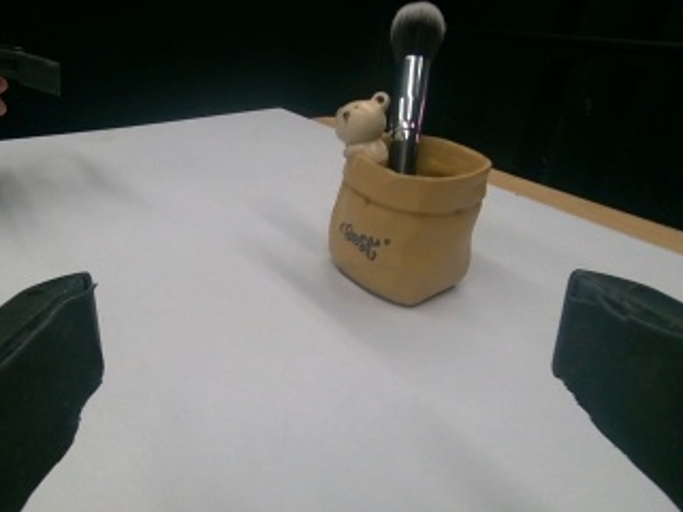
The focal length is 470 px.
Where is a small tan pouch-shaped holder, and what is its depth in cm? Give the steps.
Position in the image: (404, 216)
Edge pixels: (338, 202), (470, 232)
Size in pixels = √((470 − 338)² + (232 − 202)²) = 135 px
True size ≈ 7.3 cm
Depth = focal length × true size / size in pixels = 470 × 7.3 / 135 = 25.4 cm
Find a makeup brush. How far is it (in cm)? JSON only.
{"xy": [417, 26], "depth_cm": 27.0}
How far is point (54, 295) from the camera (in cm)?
7.8
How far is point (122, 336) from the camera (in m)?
0.236
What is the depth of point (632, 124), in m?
1.700
